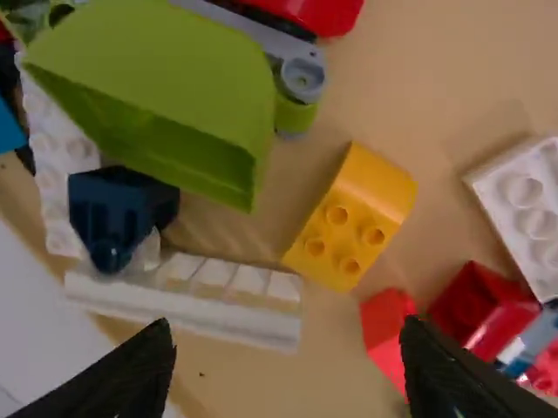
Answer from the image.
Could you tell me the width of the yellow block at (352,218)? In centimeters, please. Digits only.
3.1

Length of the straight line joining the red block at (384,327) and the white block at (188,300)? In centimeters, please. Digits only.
8.3

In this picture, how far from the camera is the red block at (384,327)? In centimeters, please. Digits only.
14.6

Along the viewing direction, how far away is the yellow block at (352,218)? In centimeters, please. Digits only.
13.1

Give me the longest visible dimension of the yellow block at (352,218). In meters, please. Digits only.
0.058

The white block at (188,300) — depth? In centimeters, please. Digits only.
13.2

